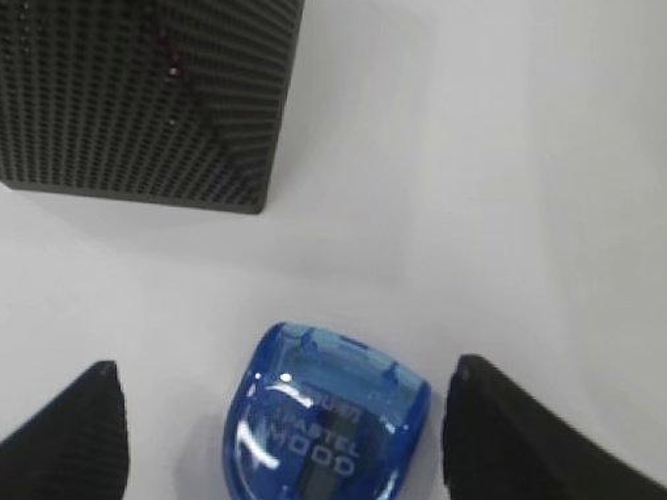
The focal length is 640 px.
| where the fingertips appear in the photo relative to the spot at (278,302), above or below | below |
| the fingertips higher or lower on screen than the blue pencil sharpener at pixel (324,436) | higher |
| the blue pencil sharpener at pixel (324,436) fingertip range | 0.015 meters |
